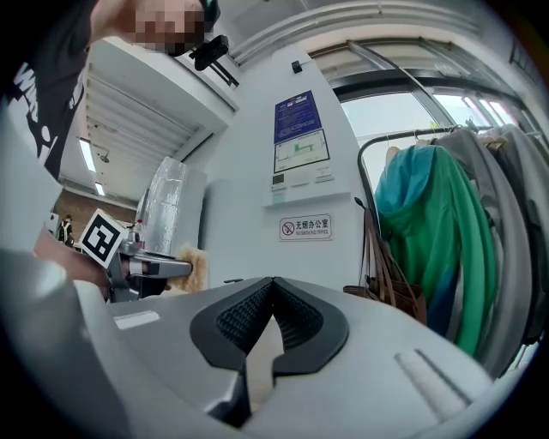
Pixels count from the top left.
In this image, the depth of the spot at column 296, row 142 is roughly 25.6in.
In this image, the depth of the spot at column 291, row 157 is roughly 25.4in.
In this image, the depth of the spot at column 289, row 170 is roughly 24.8in.
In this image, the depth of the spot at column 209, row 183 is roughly 42.1in.
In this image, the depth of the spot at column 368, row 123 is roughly 31.6in.
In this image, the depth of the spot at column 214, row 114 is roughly 40.7in.
